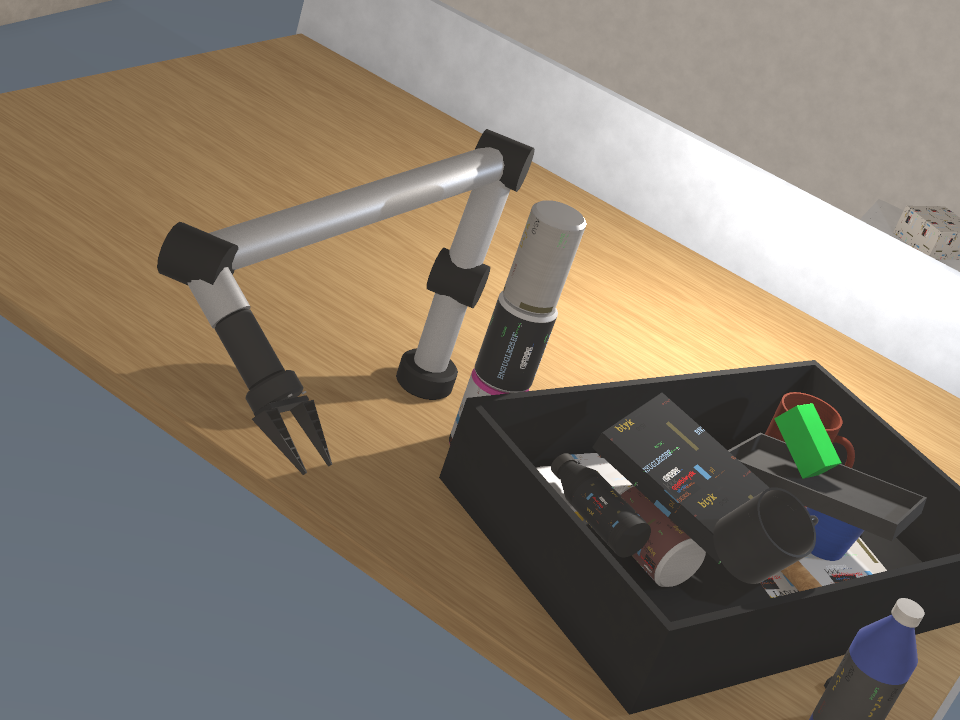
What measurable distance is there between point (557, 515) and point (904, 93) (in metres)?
3.719

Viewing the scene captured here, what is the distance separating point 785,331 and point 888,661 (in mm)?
973

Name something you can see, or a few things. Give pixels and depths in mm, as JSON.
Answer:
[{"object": "mug", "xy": [754, 544], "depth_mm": 1673}]

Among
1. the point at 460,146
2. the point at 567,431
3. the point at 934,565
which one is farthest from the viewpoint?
the point at 460,146

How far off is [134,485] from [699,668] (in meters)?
1.804

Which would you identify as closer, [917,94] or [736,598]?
[736,598]

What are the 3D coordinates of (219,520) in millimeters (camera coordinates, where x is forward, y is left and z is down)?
(3134, 536, 330)

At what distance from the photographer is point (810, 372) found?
213.1 cm

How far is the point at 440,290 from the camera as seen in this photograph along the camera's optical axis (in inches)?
75.45

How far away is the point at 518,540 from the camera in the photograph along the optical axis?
172.7 cm

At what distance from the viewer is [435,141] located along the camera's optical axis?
2700mm

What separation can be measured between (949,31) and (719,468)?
3.469m

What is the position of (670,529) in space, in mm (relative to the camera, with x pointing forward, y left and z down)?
(1766, -221, 196)

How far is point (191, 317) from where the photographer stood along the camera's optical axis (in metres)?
1.987

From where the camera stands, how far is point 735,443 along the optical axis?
6.945ft

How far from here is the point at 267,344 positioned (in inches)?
61.28

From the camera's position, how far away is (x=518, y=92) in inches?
107.27
